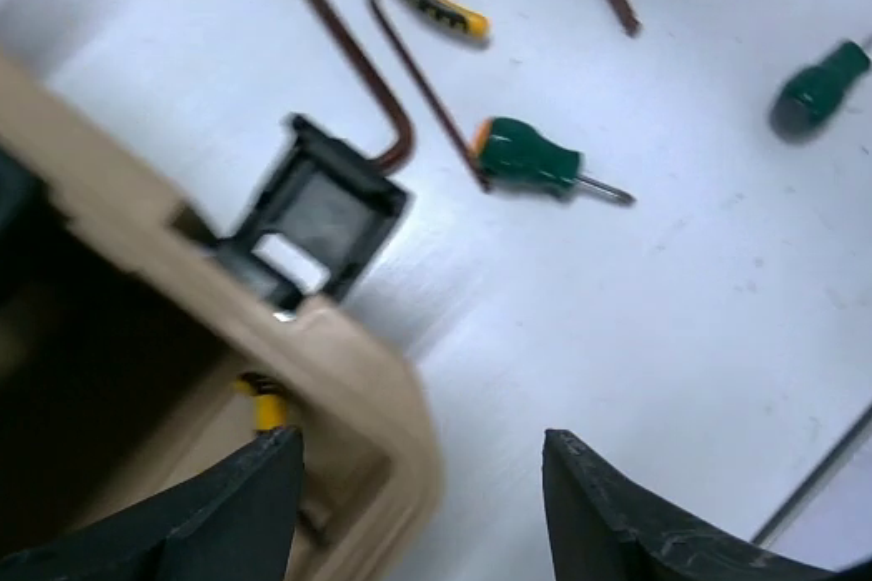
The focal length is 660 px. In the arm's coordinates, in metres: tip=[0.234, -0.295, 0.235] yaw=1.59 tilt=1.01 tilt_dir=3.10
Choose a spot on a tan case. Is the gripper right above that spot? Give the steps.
Tan case: pixel (365, 388)
Where the gripper would land: (412, 444)
Error right in the picture: about -0.014 m
Error up in the picture: about 0.017 m
Picture right, in the arm's axes = (cos(yaw), sin(yaw)) = (cos(1.59), sin(1.59)) = (-0.019, 1.000)
Picture up, in the arm's axes = (-sin(yaw), cos(yaw)) = (-1.000, -0.019)
Move = error right * picture right + error up * picture up = -0.014 * (-0.019, 1.000) + 0.017 * (-1.000, -0.019) = (-0.017, -0.014) m
Target = tip + move = (0.234, -0.295) + (-0.017, -0.014) = (0.217, -0.309) m
Distance to move = sqrt((-0.017)^2 + (-0.014)^2) = 0.022 m
Lined up (within 0.02 m)? 0.022 >= 0.02, so no
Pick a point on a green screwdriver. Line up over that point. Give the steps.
Green screwdriver: pixel (533, 155)
Where the gripper would land: (412, 444)
Error right in the picture: about 0.070 m
Error up in the picture: about 0.160 m
Picture right, in the arm's axes = (cos(yaw), sin(yaw)) = (cos(1.59), sin(1.59)) = (-0.019, 1.000)
Picture up, in the arm's axes = (-sin(yaw), cos(yaw)) = (-1.000, -0.019)
Move = error right * picture right + error up * picture up = 0.070 * (-0.019, 1.000) + 0.160 * (-1.000, -0.019) = (-0.161, 0.067) m
Target = tip + move = (0.234, -0.295) + (-0.161, 0.067) = (0.073, -0.228) m
Distance to move = sqrt((-0.161)^2 + 0.067^2) = 0.174 m
Lined up before the move (within 0.02 m)? 0.174 >= 0.02, so no
